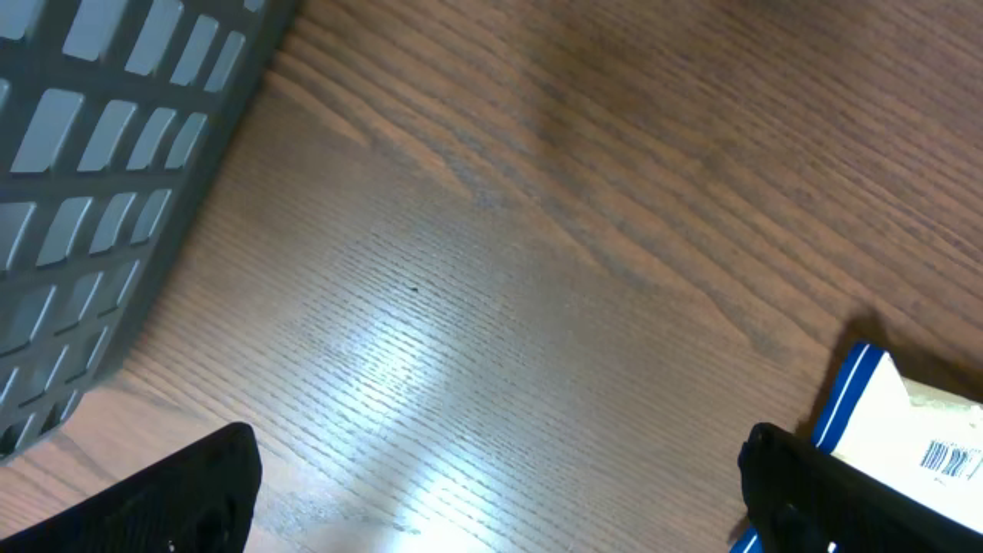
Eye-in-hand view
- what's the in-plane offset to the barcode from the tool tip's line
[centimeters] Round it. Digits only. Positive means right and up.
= (24, -13)
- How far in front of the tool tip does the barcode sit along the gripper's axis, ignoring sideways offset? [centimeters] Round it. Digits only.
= 12
